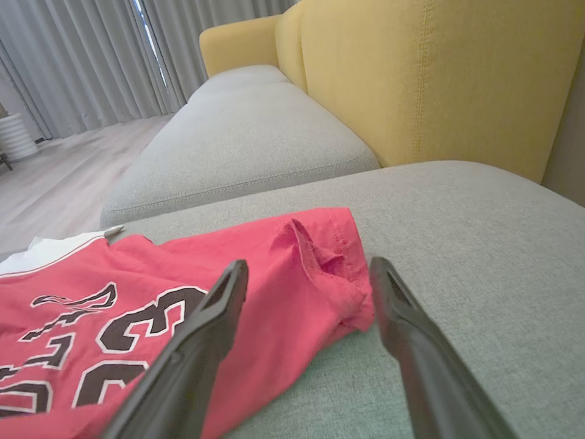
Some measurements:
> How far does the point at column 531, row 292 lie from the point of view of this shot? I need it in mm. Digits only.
193
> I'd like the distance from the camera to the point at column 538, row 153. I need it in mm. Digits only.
544
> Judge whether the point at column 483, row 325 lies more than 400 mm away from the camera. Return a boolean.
false
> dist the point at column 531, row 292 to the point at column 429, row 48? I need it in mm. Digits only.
404
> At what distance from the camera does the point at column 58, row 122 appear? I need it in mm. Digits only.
3278
